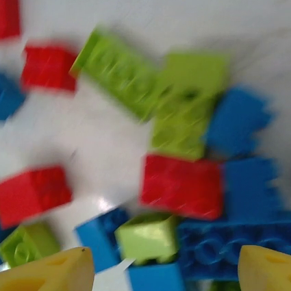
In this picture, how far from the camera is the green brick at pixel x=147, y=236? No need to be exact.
152 mm
